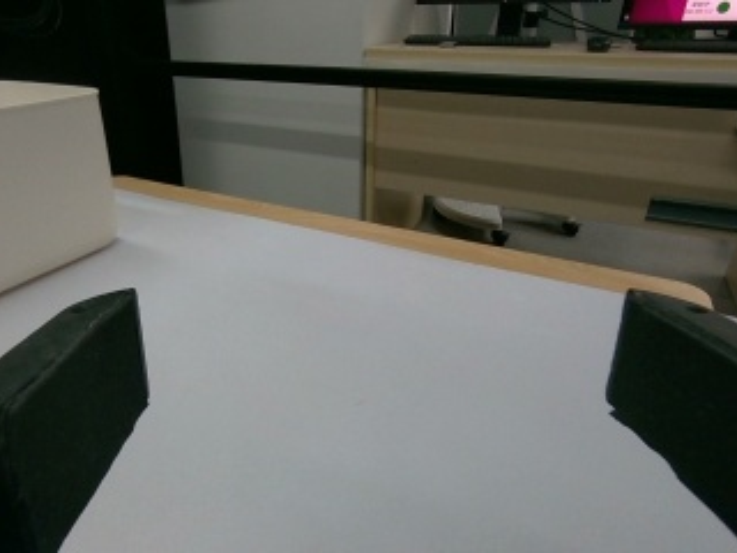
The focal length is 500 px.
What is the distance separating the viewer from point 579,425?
29.0 cm

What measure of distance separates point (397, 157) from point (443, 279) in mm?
1201

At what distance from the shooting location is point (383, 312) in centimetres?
39.2

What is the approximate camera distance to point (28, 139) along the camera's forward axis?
37.5 cm

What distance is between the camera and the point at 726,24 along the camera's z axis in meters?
1.41

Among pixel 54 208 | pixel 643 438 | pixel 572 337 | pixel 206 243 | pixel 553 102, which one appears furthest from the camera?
pixel 553 102

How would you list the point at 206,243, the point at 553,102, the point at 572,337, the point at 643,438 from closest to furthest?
the point at 643,438 < the point at 572,337 < the point at 206,243 < the point at 553,102

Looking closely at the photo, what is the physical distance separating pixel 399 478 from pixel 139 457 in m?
0.14

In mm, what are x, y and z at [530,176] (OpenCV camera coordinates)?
(458, -285, 1459)

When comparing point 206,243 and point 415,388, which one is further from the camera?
point 206,243

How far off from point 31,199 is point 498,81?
3.063ft

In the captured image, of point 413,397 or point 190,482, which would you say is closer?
point 190,482

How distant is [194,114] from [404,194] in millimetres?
822

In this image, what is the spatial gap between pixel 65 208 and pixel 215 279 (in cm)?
14.7

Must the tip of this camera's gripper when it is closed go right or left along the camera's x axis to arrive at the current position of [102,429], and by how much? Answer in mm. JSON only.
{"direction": "left", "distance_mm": 42}

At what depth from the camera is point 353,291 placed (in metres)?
0.42

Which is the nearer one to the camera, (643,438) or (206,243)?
(643,438)

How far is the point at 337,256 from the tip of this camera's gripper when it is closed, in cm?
36.7

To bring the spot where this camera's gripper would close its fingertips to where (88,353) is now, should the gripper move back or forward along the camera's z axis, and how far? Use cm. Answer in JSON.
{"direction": "back", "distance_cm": 4.0}

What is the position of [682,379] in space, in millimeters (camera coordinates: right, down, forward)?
(49, 16, 81)

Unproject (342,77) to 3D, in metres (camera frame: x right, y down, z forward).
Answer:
(-0.066, -0.479, 1.199)

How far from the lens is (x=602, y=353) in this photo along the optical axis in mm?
353

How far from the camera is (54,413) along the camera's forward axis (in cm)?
6.4

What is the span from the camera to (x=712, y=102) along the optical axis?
99.7cm

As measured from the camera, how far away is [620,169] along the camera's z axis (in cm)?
136.3

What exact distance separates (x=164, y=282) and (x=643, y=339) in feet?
1.32

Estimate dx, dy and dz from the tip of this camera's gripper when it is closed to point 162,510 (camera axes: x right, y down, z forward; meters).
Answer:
(-0.097, 0.103, 0.114)
